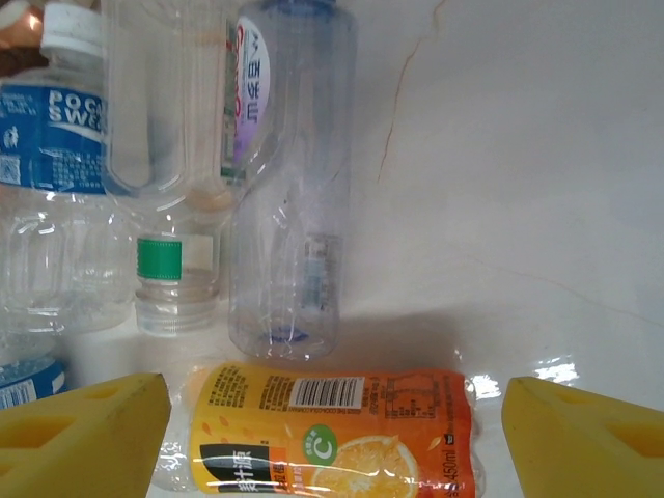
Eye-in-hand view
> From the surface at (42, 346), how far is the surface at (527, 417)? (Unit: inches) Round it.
11 in
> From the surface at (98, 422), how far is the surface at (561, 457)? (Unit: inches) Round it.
3 in
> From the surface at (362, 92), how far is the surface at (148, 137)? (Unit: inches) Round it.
5 in
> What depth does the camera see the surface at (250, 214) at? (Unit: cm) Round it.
19 cm
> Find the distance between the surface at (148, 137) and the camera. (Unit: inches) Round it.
8 in
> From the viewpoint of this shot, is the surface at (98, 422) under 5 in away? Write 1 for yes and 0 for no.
1
